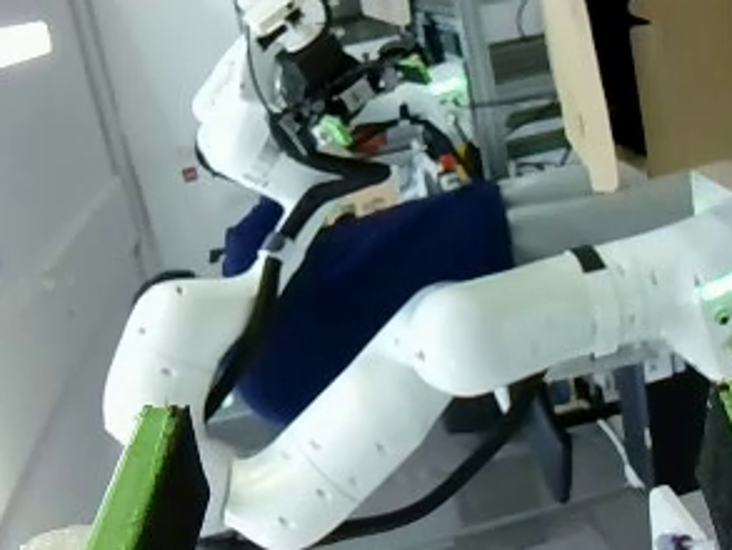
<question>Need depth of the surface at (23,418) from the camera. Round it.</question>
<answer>approximately 351 centimeters</answer>
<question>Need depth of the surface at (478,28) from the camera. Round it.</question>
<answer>approximately 227 centimeters</answer>
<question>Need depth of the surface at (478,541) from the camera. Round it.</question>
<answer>approximately 419 centimeters</answer>
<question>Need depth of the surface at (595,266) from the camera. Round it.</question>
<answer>approximately 91 centimeters</answer>
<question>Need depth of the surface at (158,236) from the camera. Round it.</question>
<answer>approximately 647 centimeters</answer>
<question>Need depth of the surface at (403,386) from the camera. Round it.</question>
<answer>approximately 90 centimeters</answer>
